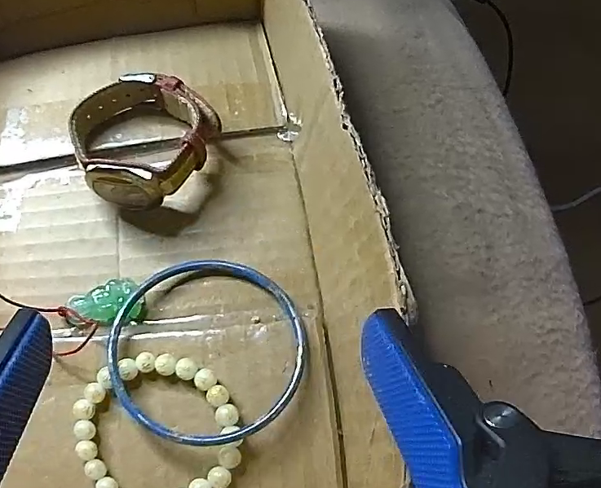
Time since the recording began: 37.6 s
point (x=253, y=108) vs point (x=302, y=454), which is further away

Point (x=253, y=108) is more distant.

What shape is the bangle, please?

A round ring

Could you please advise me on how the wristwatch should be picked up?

Grip it gently by the strap so that the watch face isn't scratched.

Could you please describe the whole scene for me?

A few accessories are laid out inside an open cardboard box: a wristwatch, a blue bangle, a string of pale beads and a green pendant on a thin cord. Blue-padded gripper fingers reach in from the lower edges. Outside the box there is a plain, soft-looking greyish-beige surface.

What's the distance from my viewpoint to the open cardboard box at (x=315, y=109)?

That's 18.3 cm.

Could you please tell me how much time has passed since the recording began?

37.6 seconds

How far are the open cardboard box at (x=315, y=109) and the brown-strapped watch at (x=144, y=146) from each other?

The distance is about 8.0 cm.

